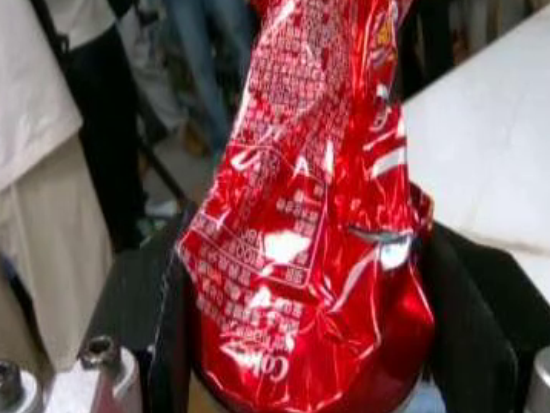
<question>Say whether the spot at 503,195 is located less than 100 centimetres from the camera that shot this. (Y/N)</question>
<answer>Y</answer>
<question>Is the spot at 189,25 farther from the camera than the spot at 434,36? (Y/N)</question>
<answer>Y</answer>
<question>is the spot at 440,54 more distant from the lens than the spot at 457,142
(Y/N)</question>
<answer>Y</answer>
